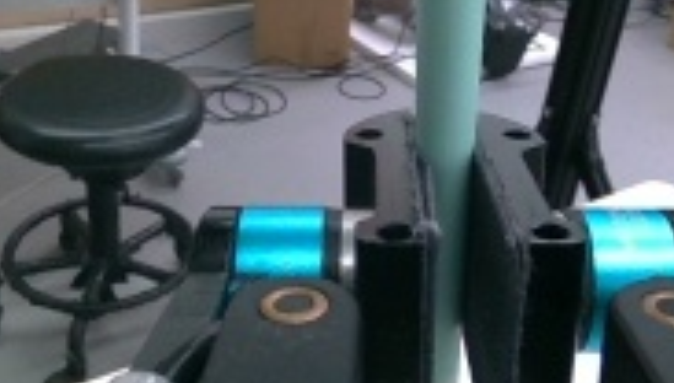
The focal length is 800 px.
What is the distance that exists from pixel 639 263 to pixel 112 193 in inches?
48.92

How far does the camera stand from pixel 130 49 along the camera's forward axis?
1.951 metres

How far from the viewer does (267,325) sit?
2.68 inches

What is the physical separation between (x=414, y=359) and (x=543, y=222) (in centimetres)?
1.9

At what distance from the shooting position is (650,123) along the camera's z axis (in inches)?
93.18

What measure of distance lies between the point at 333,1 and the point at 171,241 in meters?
1.017

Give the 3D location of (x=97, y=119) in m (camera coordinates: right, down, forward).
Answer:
(-0.346, -0.105, 1.165)

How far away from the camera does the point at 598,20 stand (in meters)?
1.355

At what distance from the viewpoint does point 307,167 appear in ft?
6.445

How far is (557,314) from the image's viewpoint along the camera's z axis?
0.082 meters

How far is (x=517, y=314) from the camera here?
0.082 metres

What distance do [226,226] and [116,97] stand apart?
1197 millimetres

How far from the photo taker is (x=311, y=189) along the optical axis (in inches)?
74.03

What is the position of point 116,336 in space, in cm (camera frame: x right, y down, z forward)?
(-37.4, 24.5, 138.4)

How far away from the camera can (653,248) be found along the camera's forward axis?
0.266 ft

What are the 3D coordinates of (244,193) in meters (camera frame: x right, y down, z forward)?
(-0.209, 0.002, 1.844)

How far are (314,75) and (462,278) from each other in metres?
2.354

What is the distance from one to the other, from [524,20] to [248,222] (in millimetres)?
2636
